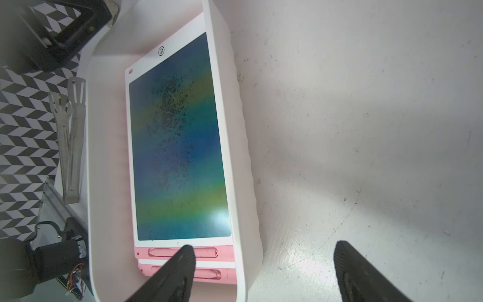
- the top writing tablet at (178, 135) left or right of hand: Left
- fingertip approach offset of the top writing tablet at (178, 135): 128 mm
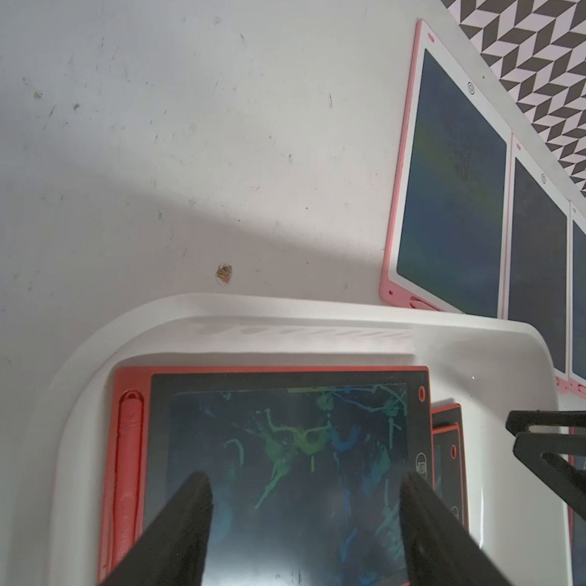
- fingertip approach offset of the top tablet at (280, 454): 72 mm
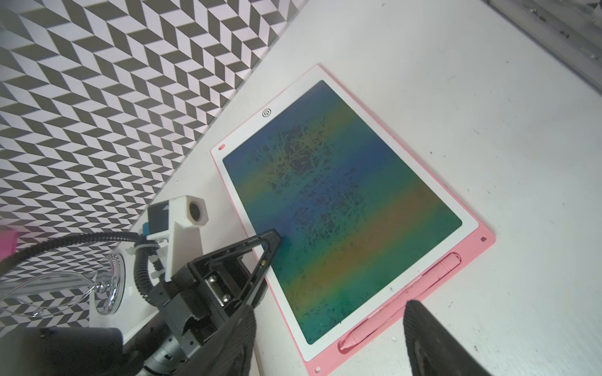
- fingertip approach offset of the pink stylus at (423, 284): 75 mm
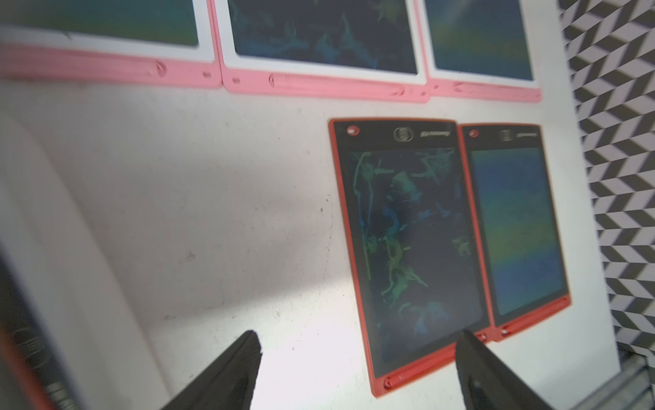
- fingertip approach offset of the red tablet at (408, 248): 112 mm
